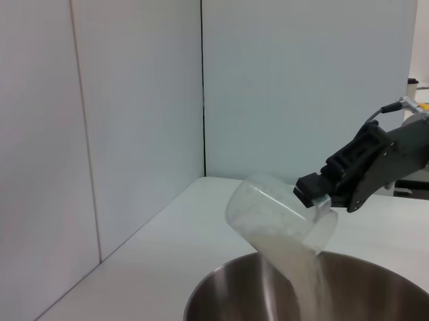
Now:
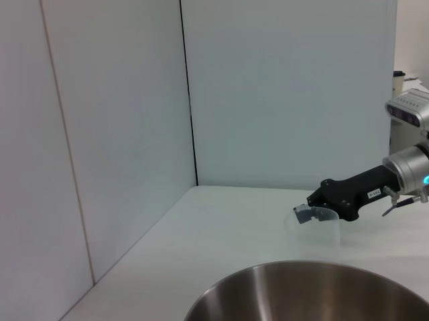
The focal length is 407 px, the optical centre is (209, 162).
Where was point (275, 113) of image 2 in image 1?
[288, 109]
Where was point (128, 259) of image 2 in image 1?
[134, 242]
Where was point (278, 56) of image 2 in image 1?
[294, 53]
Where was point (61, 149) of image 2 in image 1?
[78, 127]
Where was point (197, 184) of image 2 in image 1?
[204, 175]
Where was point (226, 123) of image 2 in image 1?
[238, 116]
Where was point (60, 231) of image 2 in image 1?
[72, 207]
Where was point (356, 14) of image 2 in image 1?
[375, 15]
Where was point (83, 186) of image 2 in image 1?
[96, 165]
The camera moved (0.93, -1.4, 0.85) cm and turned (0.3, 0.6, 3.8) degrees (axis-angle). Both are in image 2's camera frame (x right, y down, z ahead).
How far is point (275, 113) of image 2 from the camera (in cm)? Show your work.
In image 1: (288, 109)
Lens distortion: small
Corrected for the turn = (288, 109) rotated by (-0.3, -0.6, -3.8) degrees = (280, 106)
Shift in y = 106 − 113 = -7 px, too small to triangulate
Depth ≈ 80.6 cm
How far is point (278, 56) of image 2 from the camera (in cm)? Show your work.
In image 1: (294, 53)
Lens distortion: small
Corrected for the turn = (294, 53) rotated by (-0.3, -0.6, -3.8) degrees = (282, 50)
Shift in y = 50 − 56 = -6 px, too small to triangulate
Depth ≈ 76.6 cm
